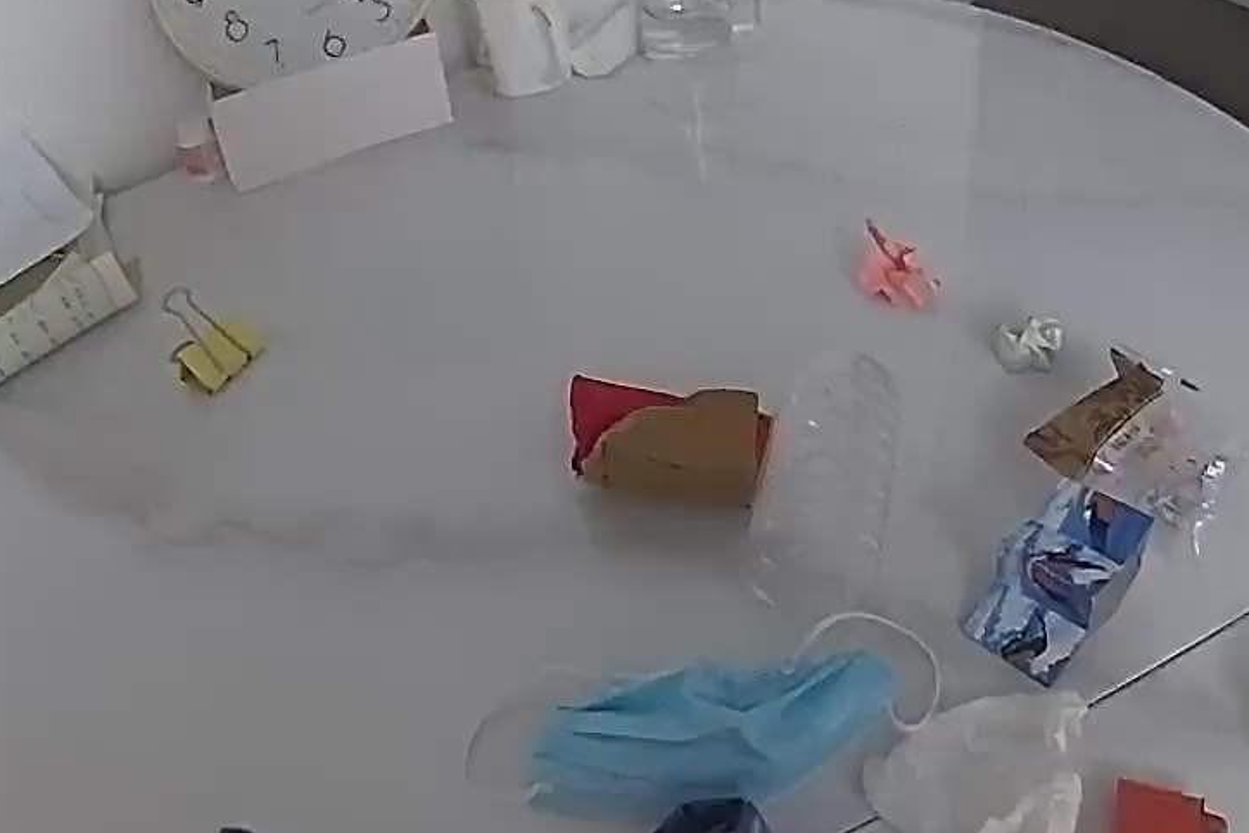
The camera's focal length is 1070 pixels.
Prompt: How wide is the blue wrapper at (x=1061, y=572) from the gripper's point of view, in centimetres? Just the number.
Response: 5.3

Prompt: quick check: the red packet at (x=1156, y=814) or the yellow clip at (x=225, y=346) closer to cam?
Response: red packet

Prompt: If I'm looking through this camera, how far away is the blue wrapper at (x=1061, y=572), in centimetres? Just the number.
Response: 42.6

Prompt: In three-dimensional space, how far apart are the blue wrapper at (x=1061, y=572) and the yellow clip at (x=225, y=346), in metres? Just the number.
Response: 0.499

